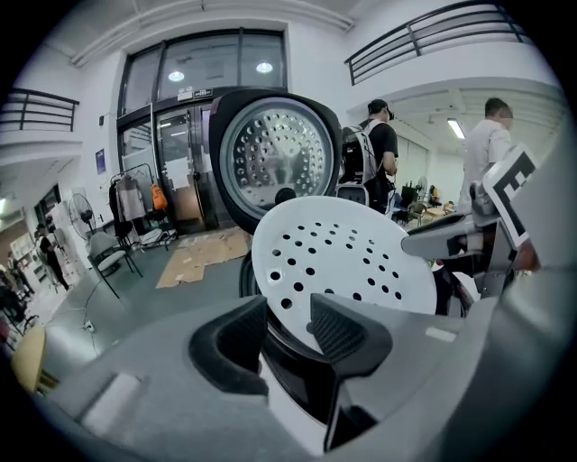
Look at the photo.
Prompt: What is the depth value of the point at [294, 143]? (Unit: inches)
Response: 9.0 in

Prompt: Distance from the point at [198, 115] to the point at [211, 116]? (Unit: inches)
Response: 112.5 in

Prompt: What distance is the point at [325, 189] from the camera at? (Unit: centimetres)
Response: 29.8 cm

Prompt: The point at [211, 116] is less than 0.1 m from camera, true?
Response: no

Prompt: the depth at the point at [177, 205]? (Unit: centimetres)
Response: 222.1 cm

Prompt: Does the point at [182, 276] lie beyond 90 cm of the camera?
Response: yes

